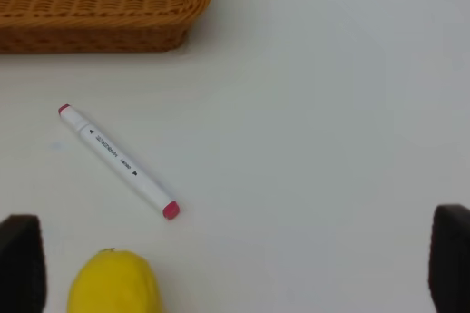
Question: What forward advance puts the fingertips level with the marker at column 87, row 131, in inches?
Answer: 12 inches.

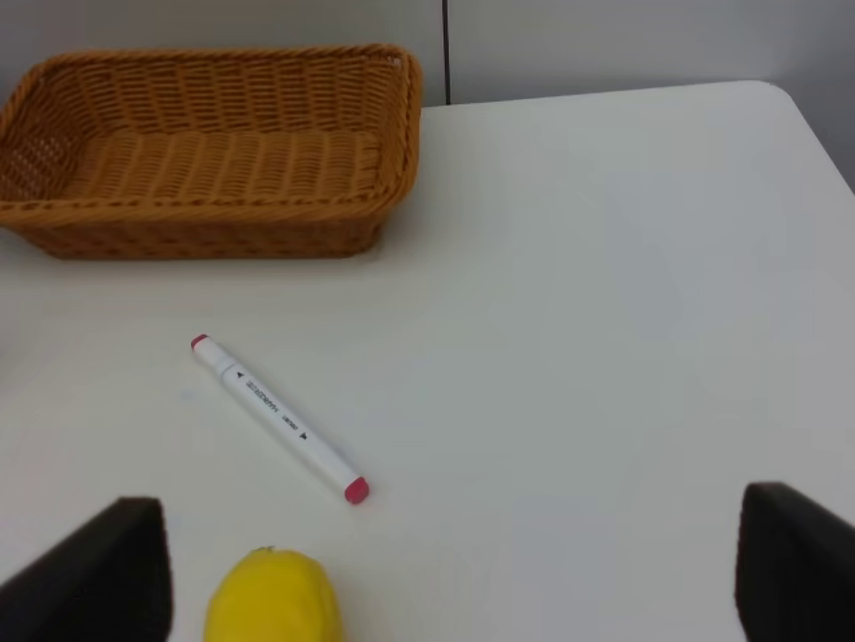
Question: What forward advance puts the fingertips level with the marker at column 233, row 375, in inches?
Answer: 12 inches.

